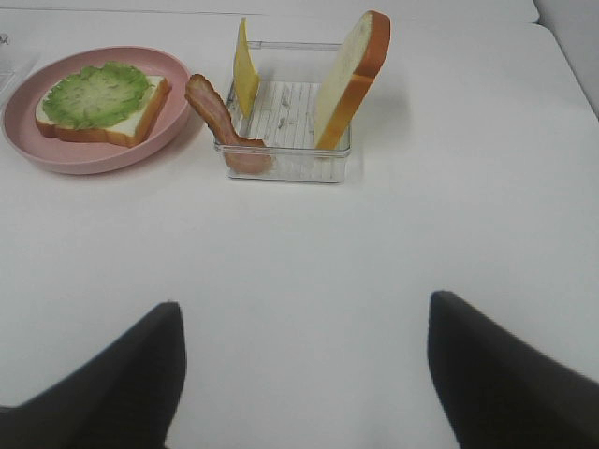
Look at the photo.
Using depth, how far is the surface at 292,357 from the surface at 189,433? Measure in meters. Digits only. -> 0.089
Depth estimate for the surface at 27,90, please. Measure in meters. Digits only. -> 0.548
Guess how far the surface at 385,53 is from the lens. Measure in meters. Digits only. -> 0.416
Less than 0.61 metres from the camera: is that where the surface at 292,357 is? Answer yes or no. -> Yes.
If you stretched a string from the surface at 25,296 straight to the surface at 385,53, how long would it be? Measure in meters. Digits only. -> 0.375
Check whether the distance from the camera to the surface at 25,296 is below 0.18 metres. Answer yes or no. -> No.
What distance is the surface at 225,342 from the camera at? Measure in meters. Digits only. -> 0.372
